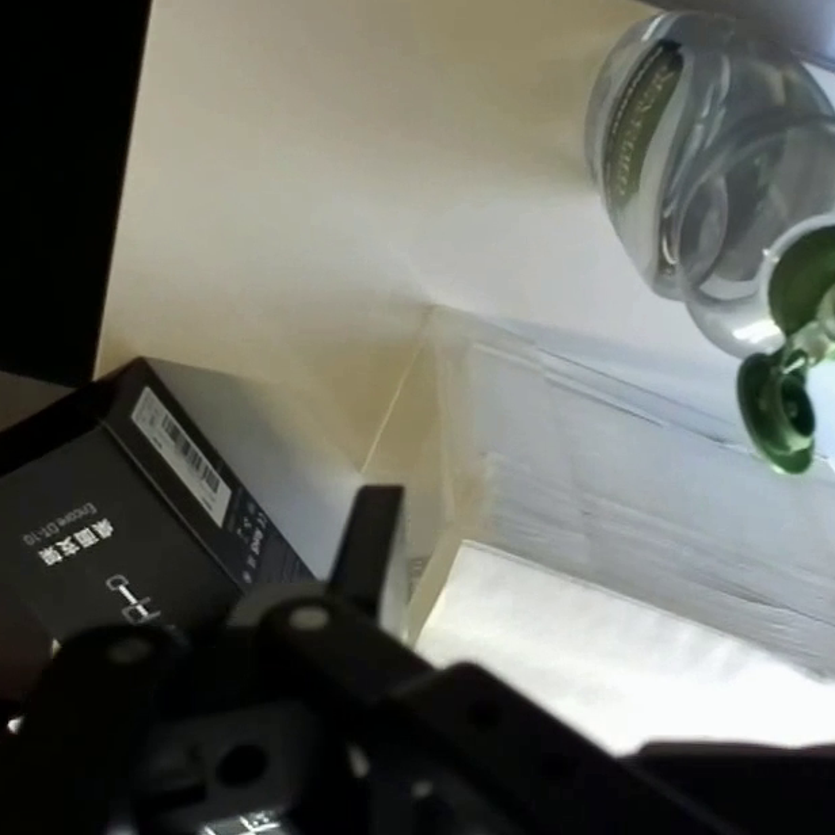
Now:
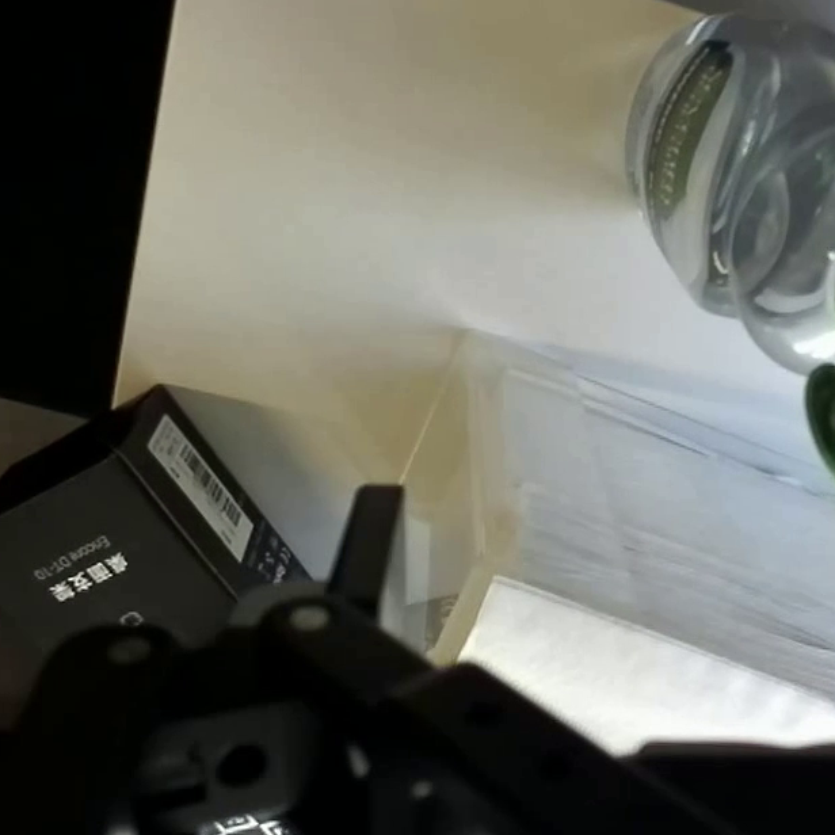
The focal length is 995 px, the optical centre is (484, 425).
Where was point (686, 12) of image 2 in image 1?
[643, 7]
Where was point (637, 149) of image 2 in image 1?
[596, 139]
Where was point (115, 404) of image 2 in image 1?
[97, 375]
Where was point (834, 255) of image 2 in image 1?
[767, 252]
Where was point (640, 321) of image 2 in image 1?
[599, 299]
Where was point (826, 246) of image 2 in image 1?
[761, 242]
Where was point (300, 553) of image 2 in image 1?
[276, 519]
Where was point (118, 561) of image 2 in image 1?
[104, 527]
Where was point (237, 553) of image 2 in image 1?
[217, 519]
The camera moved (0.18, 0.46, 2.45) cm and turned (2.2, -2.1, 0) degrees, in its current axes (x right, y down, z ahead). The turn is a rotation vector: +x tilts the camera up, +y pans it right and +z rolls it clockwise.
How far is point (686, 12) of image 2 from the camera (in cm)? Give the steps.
Match in image 1: (643, 7)
Lens distortion: small
Corrected for the turn = (643, 7) rotated by (-2.2, 2.1, 0) degrees = (678, 49)
Disparity in y = 49 − 12 = 37 px
Pixels from centre = 49 − 425 = -376 px
Depth = (focal length × move down − pixels from centre × move ahead) / disparity = (995 × 0.46 − (-376) × 2.45) / 37 = (457.7 − (-921.2)) / 37 = 1378.9 / 37 = 37.3 cm
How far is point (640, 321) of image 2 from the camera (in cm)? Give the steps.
Match in image 1: (599, 299)
Lens distortion: small
Corrected for the turn = (599, 299) rotated by (-2.2, 2.1, 0) degrees = (636, 337)
Disparity in y = 337 − 321 = 16 px
Pixels from centre = 337 − 425 = -88 px
Depth = (focal length × move down − pixels from centre × move ahead) / disparity = (995 × 0.46 − (-88) × 2.45) / 16 = (457.7 − (-215.6)) / 16 = 673.3 / 16 = 42.1 cm
